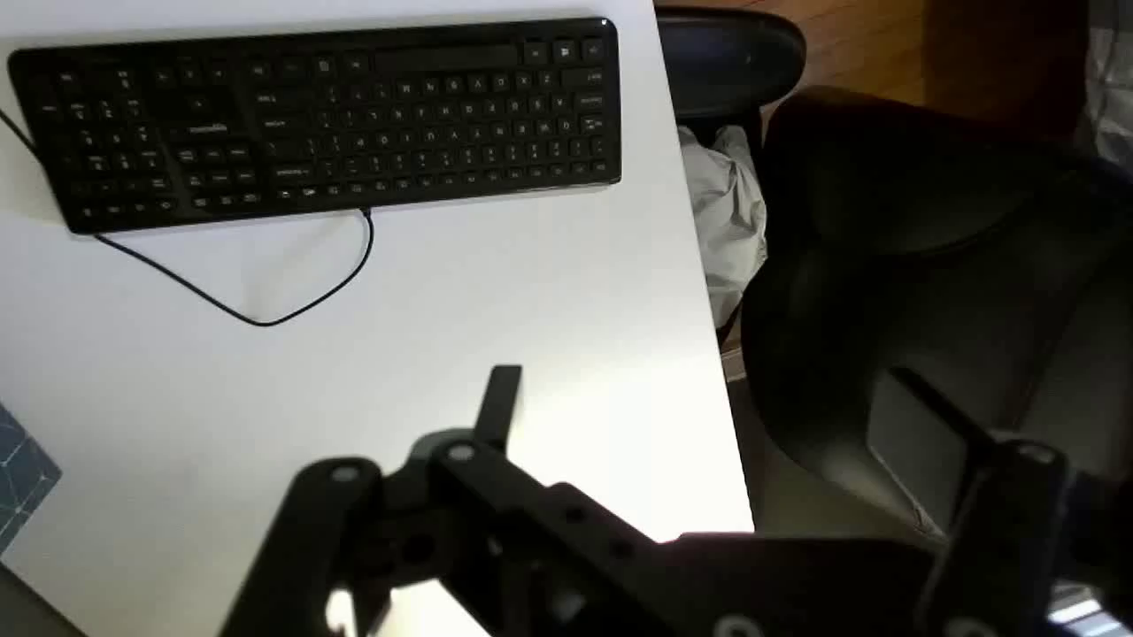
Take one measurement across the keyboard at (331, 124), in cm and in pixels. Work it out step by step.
Actual span ~ 46.1 cm
Edge pixels: (30, 143), (620, 106)
Apparent span = sqrt((620 - 30)**2 + (143 - 106)**2) = 591 px
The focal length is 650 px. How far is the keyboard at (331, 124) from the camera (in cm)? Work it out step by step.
Distance = focal length * actual span / apparent span = 650 * 46.1 / 591 = 50.7 cm
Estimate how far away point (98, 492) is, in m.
0.668
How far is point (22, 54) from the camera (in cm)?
46.6
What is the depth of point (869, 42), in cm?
129.5
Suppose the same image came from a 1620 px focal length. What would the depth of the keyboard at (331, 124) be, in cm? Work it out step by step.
Distance = focal length * actual span / apparent span = 1620 * 46.1 / 591 = 126.4 cm
